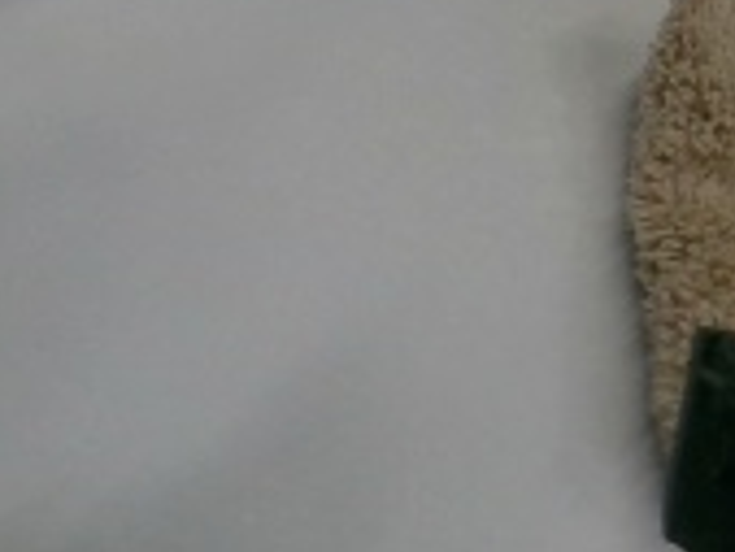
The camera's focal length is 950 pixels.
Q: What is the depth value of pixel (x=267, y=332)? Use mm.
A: 161 millimeters
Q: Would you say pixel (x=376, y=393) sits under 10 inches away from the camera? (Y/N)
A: Y
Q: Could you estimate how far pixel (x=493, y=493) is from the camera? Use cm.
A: 15.5 centimeters
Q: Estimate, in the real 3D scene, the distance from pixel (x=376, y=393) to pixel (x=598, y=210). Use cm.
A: 6.9 centimeters
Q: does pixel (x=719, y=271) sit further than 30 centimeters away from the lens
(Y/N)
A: N
